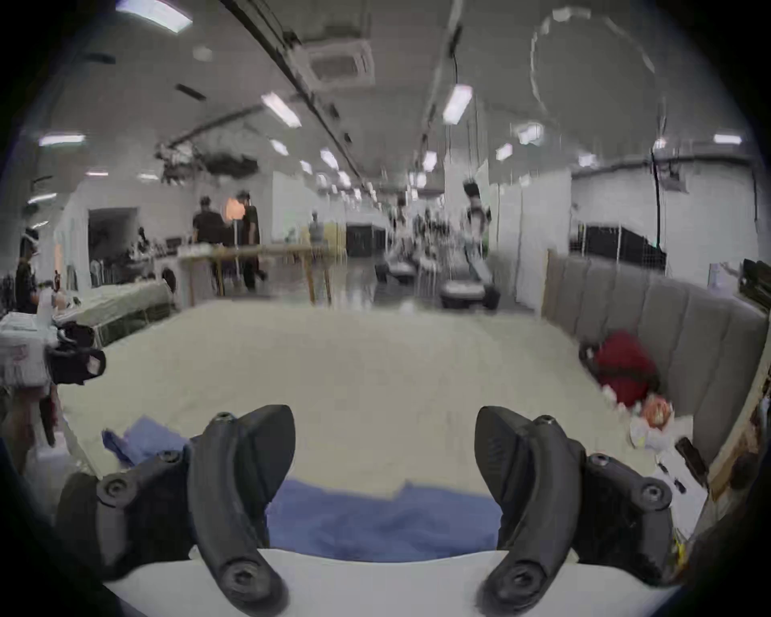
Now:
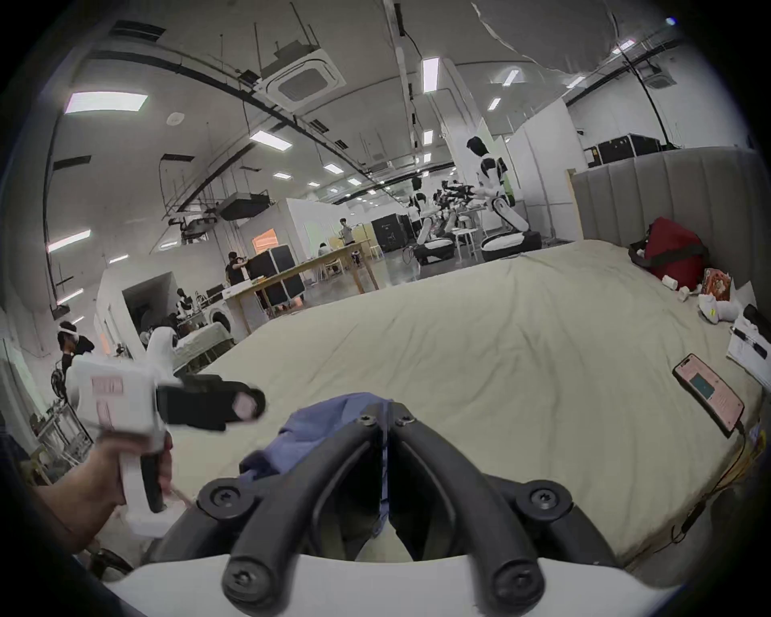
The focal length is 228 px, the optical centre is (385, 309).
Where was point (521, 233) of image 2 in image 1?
[482, 286]
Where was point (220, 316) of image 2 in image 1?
[169, 274]
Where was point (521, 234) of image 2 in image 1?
[482, 286]
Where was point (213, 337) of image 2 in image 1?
[155, 296]
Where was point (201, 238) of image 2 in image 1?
[180, 182]
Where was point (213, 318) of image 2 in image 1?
[162, 274]
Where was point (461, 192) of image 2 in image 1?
[441, 228]
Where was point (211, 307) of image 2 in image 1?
[163, 260]
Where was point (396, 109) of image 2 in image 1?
[410, 124]
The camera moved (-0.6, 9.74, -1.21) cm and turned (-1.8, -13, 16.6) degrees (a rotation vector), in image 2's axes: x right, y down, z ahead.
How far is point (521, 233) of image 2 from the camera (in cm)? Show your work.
In image 1: (482, 286)
Lens distortion: too large to triangulate
Estimated depth: about 212.6 cm
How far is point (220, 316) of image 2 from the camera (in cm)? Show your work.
In image 1: (169, 274)
Lens distortion: too large to triangulate
Estimated depth: about 241.8 cm
